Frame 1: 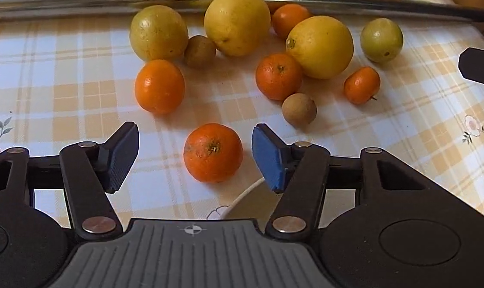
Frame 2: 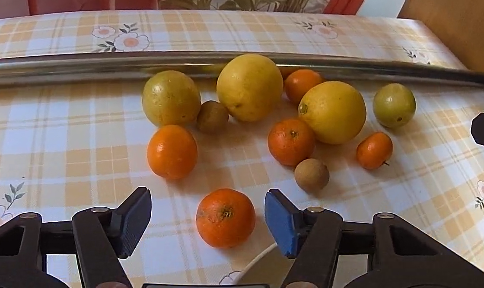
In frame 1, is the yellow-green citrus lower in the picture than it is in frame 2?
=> no
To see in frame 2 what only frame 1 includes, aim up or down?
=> down
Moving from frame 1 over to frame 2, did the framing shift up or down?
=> up
